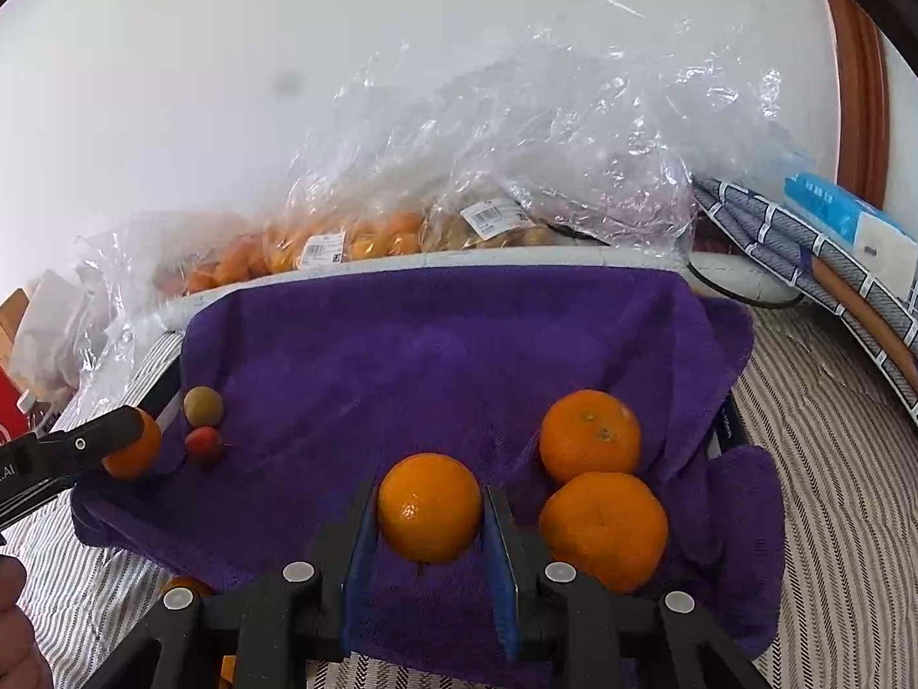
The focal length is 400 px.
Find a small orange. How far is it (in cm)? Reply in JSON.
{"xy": [429, 502], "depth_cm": 10.4}
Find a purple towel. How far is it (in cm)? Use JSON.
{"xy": [340, 378], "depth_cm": 23.8}
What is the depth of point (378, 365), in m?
0.237
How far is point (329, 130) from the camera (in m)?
0.336
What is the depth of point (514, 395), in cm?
19.2
